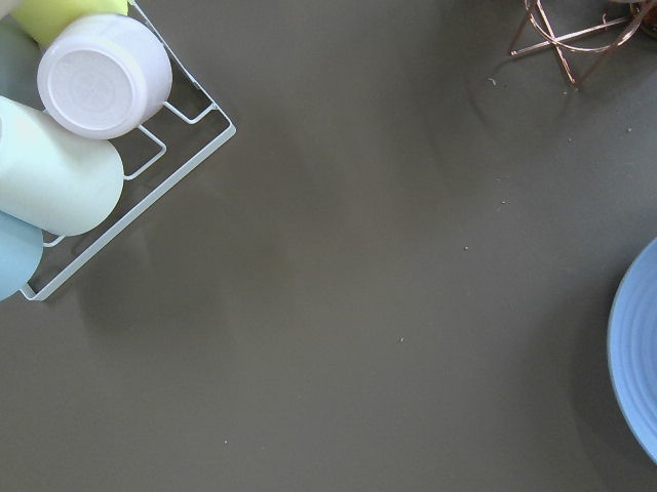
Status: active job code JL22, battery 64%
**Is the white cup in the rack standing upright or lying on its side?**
Lying on its side

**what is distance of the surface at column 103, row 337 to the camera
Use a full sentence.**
The camera's distance to the surface at column 103, row 337 comes out to 40 centimeters.

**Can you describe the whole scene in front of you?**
I'm looking down at a dark grey surface that is mostly bare, with a few small crumbs on it. A white wire rack holding pastel cups is at the upper left, and part of a blue ridged dish shows at the right edge. Some copper-coloured wire legs are visible in the top right corner.

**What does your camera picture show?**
It shows a dark grey surface with a rack of pastel cups, part of a blue round dish and a piece of copper-coloured wirework around its edges.

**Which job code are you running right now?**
I'm running job code JL22.

